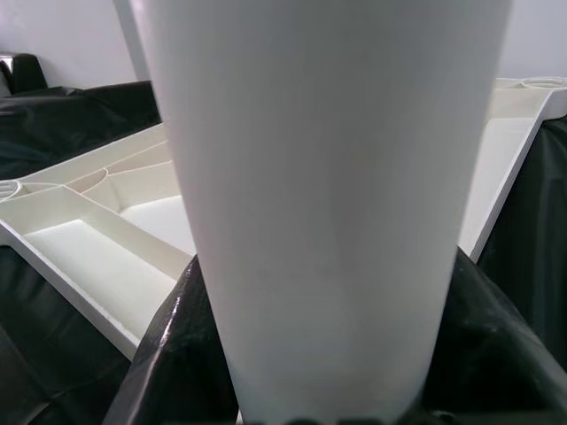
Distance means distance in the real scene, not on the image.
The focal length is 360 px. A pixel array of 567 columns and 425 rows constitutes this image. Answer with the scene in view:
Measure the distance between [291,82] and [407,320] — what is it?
0.125 ft

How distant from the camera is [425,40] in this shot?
0.043m

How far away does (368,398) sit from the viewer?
0.184 feet

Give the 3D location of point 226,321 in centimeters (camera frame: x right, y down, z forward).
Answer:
(-0.9, 1.8, 5.6)

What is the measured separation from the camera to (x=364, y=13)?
40mm

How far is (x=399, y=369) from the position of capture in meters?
0.055

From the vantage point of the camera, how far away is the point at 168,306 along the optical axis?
6.3cm

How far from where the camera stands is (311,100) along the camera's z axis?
0.044 m

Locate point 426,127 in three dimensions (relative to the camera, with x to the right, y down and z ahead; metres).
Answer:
(0.020, -0.011, 0.049)

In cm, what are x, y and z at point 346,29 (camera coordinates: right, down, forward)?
(0.7, -2.0, 4.0)

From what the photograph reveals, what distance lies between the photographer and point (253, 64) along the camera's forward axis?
0.043m

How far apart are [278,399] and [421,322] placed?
0.086 ft

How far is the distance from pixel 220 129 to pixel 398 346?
0.135ft

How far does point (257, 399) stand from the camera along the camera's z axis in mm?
60

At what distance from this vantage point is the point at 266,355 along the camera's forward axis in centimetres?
5.5

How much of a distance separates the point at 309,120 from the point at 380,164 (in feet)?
0.038

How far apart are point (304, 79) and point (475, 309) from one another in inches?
1.75
